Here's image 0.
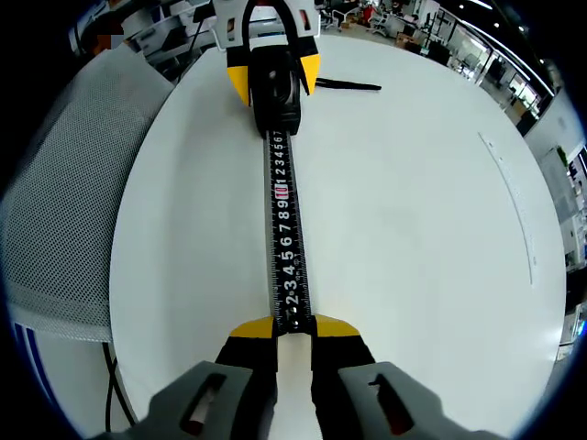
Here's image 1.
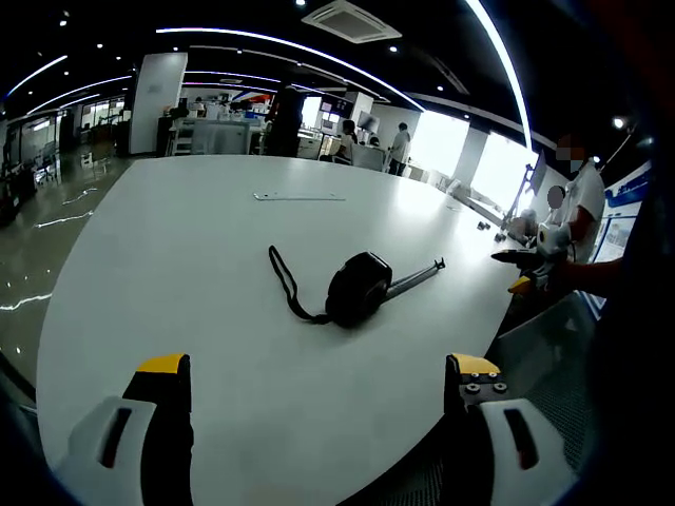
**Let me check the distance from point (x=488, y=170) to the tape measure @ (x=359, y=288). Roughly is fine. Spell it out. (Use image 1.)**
five hundred eighty centimetres

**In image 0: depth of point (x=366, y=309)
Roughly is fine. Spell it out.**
thirteen centimetres

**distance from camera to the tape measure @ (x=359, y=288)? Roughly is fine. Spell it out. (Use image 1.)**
twenty-five centimetres

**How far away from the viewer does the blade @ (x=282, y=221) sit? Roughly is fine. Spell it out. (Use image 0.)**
fourteen centimetres

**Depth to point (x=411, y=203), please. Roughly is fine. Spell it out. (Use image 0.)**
fifteen centimetres

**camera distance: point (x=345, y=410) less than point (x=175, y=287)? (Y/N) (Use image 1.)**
Y

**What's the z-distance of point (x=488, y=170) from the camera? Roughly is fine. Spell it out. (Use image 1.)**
four hundred three centimetres

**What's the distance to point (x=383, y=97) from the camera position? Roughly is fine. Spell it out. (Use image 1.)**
five hundred thirty-three centimetres

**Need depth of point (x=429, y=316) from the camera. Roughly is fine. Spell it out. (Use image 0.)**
twelve centimetres

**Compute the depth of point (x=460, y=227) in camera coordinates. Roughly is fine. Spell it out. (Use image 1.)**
ninety-two centimetres

